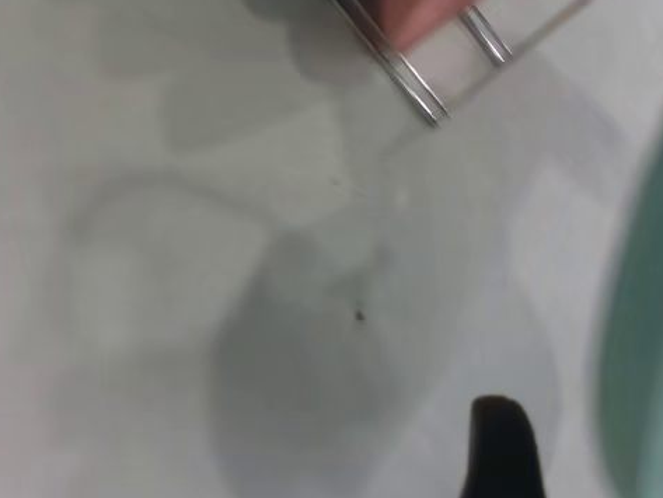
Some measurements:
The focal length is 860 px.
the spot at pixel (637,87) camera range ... 610 millimetres
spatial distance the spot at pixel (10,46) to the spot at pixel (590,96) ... 377 millimetres
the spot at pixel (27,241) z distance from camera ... 307 millimetres
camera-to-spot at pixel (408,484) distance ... 366 millimetres
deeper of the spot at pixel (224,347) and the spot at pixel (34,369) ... the spot at pixel (224,347)
